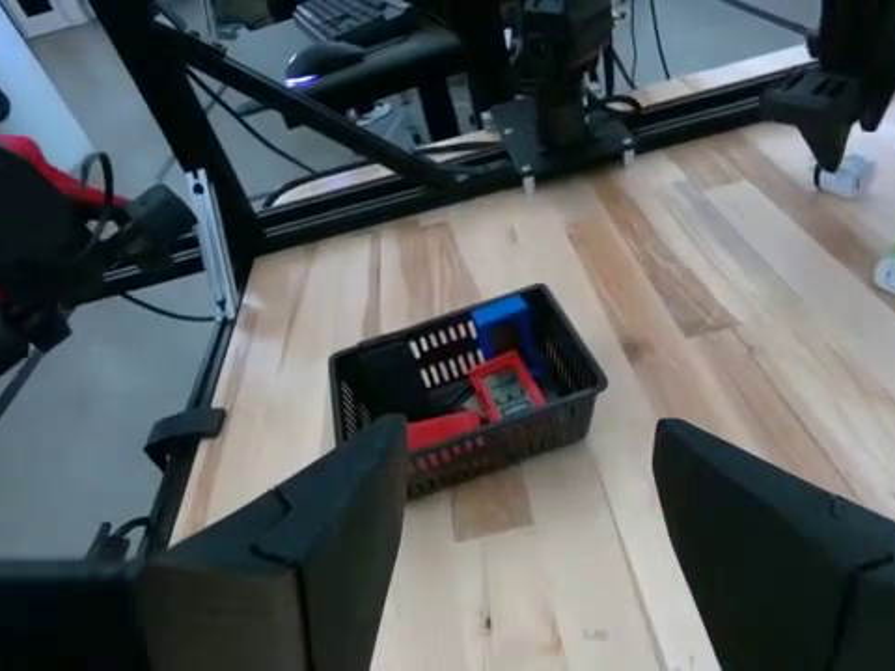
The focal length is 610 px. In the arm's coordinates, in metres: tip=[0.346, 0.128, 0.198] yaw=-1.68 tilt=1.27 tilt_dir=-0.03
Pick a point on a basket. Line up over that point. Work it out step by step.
Basket: at (370, 392)
Going straight down, the gripper lands: below the picture
Gap right in the picture ≈ -0.128 m
Gap up in the picture ≈ 0.220 m
Picture right, in the arm's axes = (cos(yaw), sin(yaw)) = (cos(-1.68), sin(-1.68)) = (-0.109, -0.994)
Picture up, in the arm's axes = (-sin(yaw), cos(yaw)) = (0.994, -0.109)
Move = gap right * picture right + gap up * picture up = -0.128 * (-0.109, -0.994) + 0.220 * (0.994, -0.109) = (0.233, 0.103) m
New position = tip + move = (0.346, 0.128) + (0.233, 0.103) = (0.579, 0.231) m
Distance to move = sqrt(0.233^2 + 0.103^2) = 0.255 m
Lined up before the move (within 0.02 m)? 0.255 >= 0.02, so no
